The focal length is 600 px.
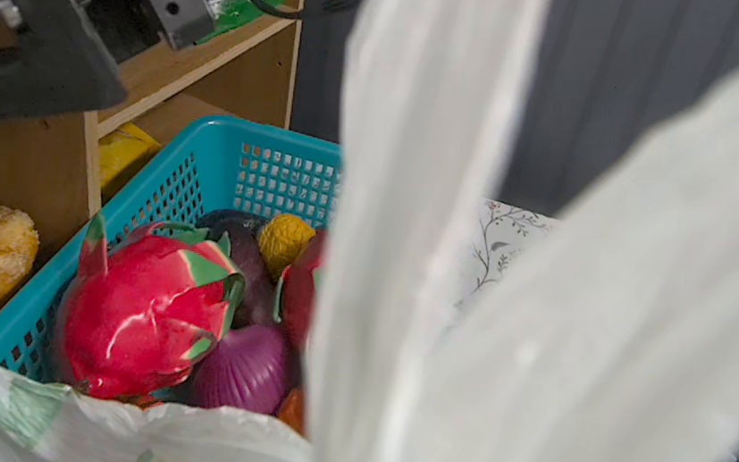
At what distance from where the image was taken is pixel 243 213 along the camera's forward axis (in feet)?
1.890

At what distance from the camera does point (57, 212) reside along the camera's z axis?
0.453m

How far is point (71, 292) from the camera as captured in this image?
14.94 inches

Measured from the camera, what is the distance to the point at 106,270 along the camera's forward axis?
0.372m

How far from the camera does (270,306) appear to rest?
0.490m

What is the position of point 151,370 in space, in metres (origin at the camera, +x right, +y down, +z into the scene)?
(-0.127, 0.072, 0.372)

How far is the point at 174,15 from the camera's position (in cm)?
13.5

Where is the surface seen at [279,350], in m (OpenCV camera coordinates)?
(-0.063, 0.074, 0.442)

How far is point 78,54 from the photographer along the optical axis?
0.118 meters

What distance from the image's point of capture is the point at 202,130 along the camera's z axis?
55.6cm

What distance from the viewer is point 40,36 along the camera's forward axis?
11.5 centimetres

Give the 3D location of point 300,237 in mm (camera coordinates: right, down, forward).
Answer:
(-59, 1, 528)
